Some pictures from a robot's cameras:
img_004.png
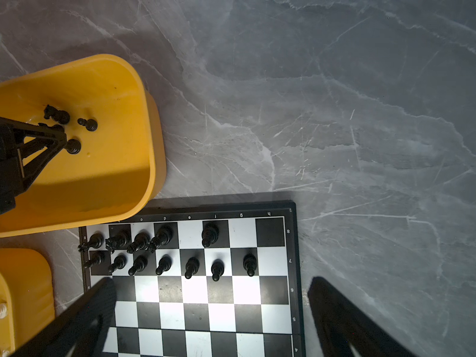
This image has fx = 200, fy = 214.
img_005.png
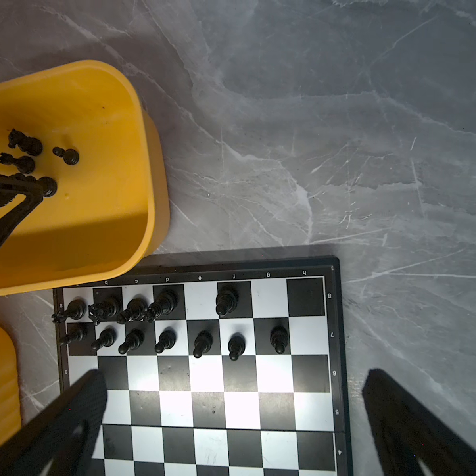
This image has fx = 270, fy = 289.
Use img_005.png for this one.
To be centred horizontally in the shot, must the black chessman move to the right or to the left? right
